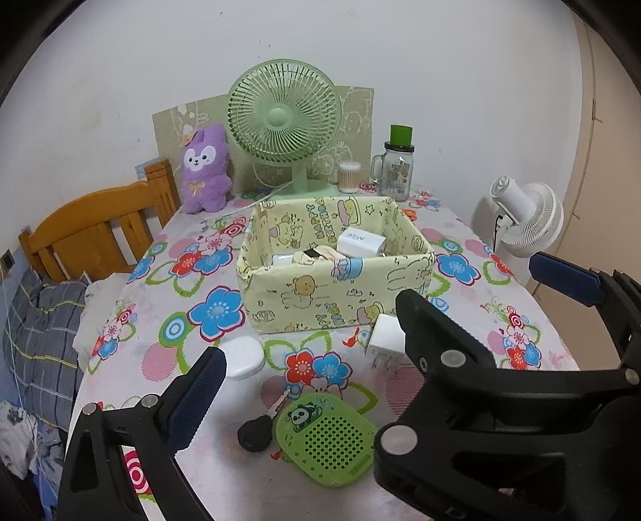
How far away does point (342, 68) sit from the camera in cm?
44.6

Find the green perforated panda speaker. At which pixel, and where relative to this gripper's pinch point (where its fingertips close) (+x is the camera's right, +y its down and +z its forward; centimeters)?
(327, 439), offset (0.4, 10.3, 5.1)

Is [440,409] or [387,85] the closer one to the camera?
[440,409]

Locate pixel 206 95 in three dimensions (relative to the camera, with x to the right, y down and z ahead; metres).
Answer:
(-0.292, -0.464, 0.436)

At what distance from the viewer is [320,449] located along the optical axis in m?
0.172

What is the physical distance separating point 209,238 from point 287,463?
0.415 metres

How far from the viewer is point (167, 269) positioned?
1.224 ft

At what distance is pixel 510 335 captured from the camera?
0.838ft

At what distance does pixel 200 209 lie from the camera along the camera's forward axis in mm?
542

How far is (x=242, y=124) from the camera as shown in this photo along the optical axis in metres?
0.362

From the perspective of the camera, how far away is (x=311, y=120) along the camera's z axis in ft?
1.175

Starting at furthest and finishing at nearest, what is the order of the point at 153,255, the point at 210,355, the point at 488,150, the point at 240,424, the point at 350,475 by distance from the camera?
the point at 488,150
the point at 153,255
the point at 240,424
the point at 350,475
the point at 210,355

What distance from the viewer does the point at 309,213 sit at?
33.4 centimetres

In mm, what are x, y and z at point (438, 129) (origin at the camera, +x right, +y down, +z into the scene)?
(341, -448, 572)

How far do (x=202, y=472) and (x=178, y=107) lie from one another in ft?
2.399

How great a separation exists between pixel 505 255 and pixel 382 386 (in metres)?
1.138

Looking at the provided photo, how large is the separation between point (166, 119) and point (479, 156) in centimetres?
95.9

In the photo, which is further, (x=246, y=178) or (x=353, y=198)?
(x=246, y=178)
